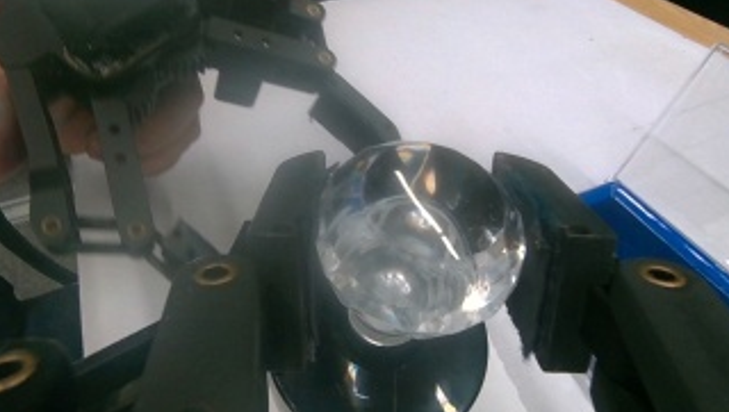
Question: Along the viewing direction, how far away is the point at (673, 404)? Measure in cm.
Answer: 5.4 cm

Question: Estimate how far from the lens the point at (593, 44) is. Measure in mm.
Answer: 413 mm

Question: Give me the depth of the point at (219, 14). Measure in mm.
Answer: 175 mm

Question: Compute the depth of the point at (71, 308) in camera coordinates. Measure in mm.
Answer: 258 mm

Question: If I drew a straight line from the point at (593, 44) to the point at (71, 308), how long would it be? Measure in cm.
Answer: 42.6 cm

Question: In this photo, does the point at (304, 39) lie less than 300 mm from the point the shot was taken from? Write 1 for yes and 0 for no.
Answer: 1

